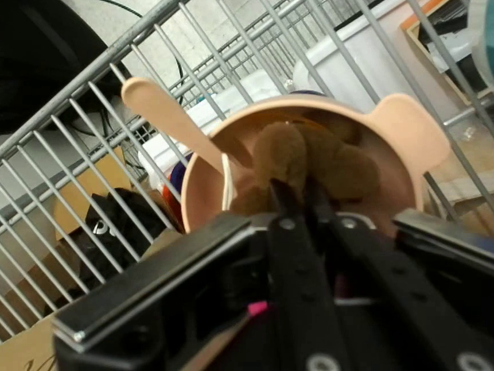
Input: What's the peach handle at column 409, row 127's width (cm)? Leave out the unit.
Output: 1.9
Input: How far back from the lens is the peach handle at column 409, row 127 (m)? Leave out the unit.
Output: 0.180
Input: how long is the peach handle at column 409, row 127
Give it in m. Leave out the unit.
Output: 0.037
